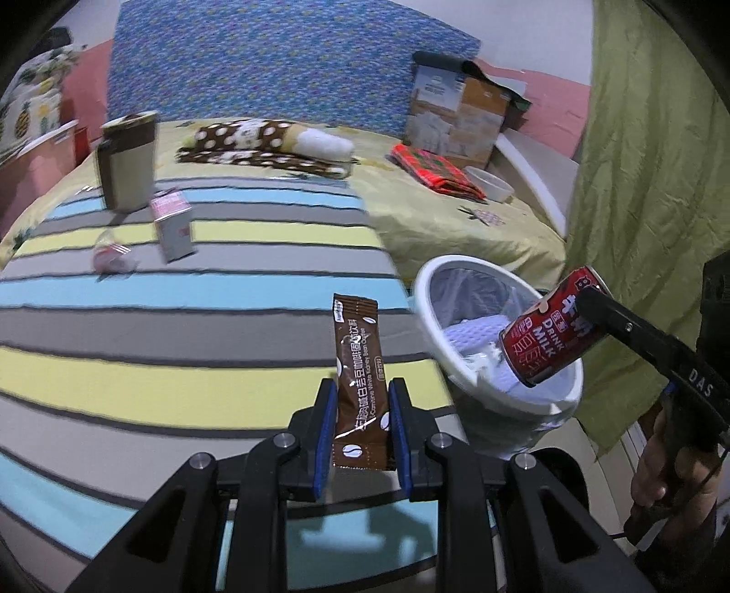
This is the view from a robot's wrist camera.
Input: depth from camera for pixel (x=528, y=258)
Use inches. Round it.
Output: 30 inches.
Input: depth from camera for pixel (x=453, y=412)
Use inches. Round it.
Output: 8 inches.
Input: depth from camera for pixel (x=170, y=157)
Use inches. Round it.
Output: 23 inches.
